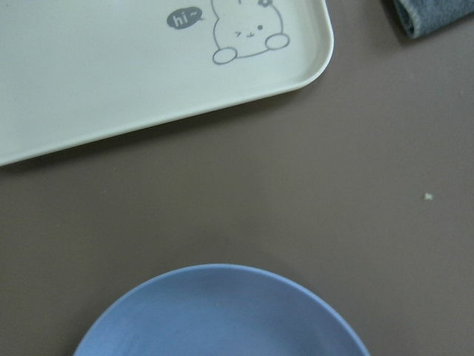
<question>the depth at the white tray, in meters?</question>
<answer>0.271 metres</answer>
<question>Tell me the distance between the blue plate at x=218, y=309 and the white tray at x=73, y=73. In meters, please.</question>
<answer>0.214 metres</answer>
